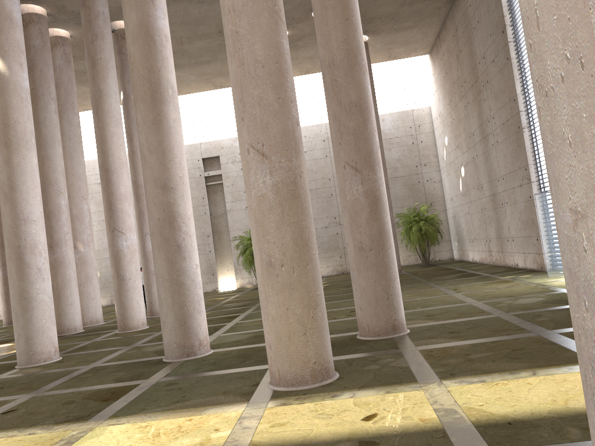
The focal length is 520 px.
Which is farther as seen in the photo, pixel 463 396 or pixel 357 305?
pixel 357 305

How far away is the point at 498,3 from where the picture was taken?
15.6 meters

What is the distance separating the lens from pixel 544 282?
12545 mm

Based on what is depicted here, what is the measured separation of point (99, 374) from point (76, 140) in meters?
11.9

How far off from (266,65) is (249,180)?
4.52ft

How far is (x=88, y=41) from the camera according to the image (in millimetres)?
14783

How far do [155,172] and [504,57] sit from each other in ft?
38.9

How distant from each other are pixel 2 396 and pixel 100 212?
22.1 m

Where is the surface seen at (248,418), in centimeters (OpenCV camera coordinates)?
(-49, 194, 511)

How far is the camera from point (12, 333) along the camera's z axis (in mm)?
19121

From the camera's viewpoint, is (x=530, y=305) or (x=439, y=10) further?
(x=439, y=10)

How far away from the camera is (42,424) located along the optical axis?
234 inches

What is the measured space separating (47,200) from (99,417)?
39.3 feet

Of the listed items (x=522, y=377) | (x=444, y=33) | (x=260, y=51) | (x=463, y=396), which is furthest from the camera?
(x=444, y=33)

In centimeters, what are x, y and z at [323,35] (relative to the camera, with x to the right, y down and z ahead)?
(45, -316, 869)

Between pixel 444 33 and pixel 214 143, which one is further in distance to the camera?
pixel 214 143

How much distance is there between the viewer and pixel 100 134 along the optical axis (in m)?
14.6

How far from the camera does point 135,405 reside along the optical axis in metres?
6.22

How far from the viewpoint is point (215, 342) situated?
405 inches

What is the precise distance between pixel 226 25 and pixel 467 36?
15.4 metres

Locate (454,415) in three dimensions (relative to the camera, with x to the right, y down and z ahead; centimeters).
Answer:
(134, 165, 441)

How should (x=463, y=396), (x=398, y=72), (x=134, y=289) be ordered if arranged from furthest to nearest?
(x=398, y=72), (x=134, y=289), (x=463, y=396)

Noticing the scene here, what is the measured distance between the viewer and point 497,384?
16.7 ft
